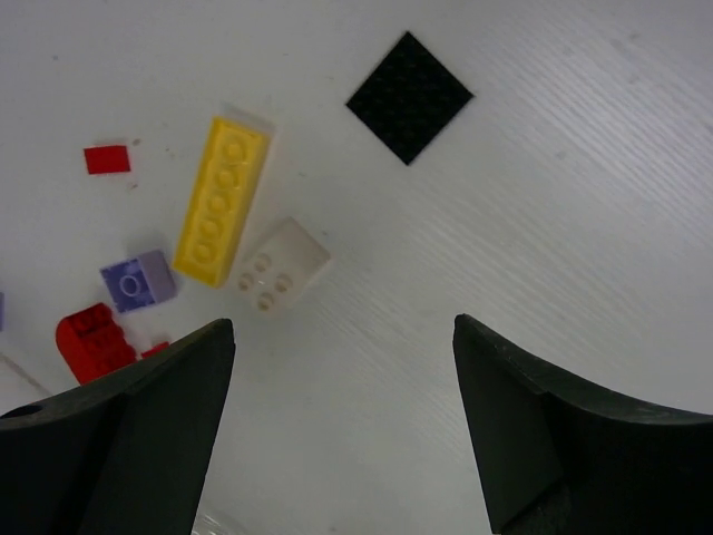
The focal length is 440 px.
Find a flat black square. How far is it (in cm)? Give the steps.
Pixel: (409, 97)
Edges: (373, 133), (441, 64)
Apparent span = sqrt((441 - 373)^2 + (133 - 64)^2) = 97 px
Real span: about 4.8 cm
Distance from the camera = focal length * real span / apparent span = 440 * 4.8 / 97 = 21.8 cm
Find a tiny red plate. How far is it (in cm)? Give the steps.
Pixel: (107, 158)
Edges: (85, 161), (129, 157)
Apparent span = sqrt((129 - 85)^2 + (161 - 157)^2) = 44 px
Real span: about 2.7 cm
Distance from the camera = focal length * real span / apparent span = 440 * 2.7 / 44 = 27.0 cm
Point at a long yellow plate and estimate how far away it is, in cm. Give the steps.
Pixel: (223, 198)
Edges: (196, 278), (243, 123)
Apparent span = sqrt((243 - 196)^2 + (278 - 123)^2) = 162 px
Real span: about 9.6 cm
Distance from the camera = focal length * real span / apparent span = 440 * 9.6 / 162 = 26.1 cm
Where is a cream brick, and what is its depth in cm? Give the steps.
Pixel: (281, 265)
Edges: (250, 299), (310, 234)
Apparent span = sqrt((310 - 250)^2 + (299 - 234)^2) = 88 px
Real span: about 5.0 cm
Distance from the camera = focal length * real span / apparent span = 440 * 5.0 / 88 = 25.0 cm
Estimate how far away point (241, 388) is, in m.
0.294
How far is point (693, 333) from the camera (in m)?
0.226
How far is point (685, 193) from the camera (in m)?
0.211
